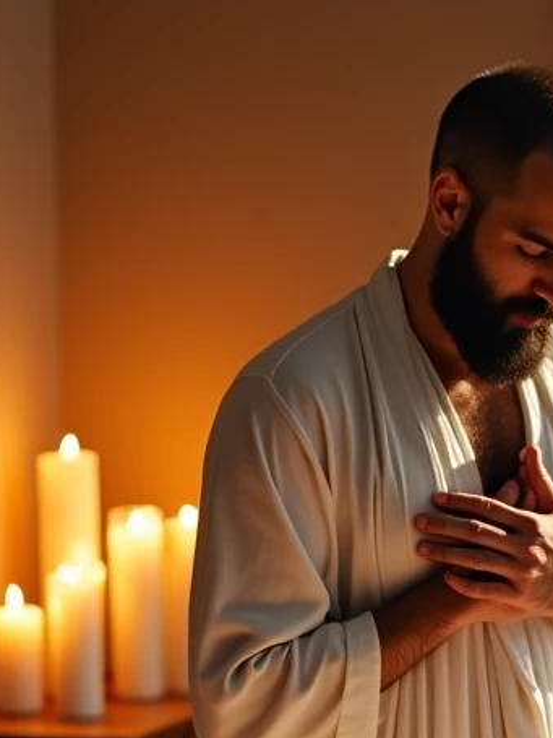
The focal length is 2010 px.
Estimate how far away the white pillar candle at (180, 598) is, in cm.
346.5
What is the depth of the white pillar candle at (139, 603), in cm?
335.9
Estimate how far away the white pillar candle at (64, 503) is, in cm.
333.4
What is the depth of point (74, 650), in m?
3.201
